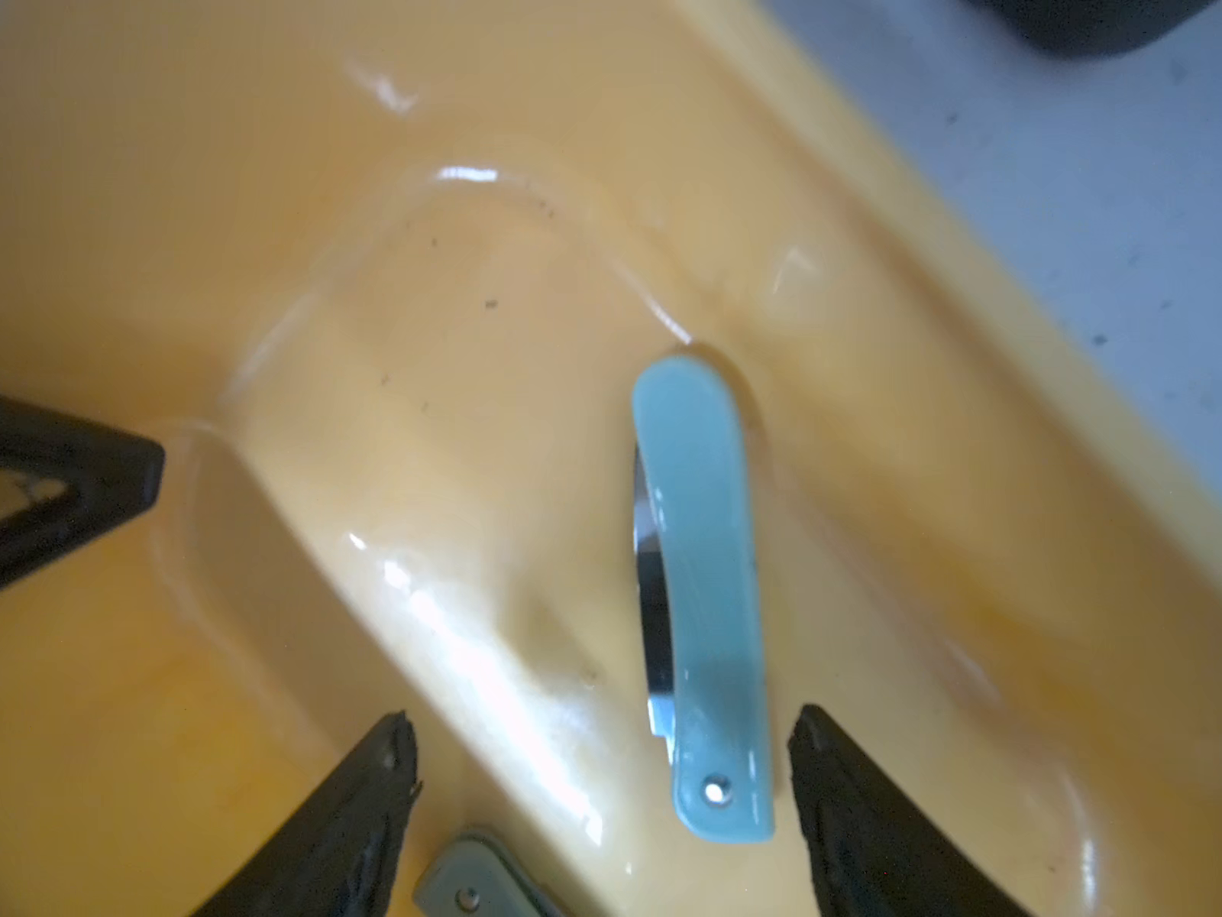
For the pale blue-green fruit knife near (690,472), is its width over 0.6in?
Yes.
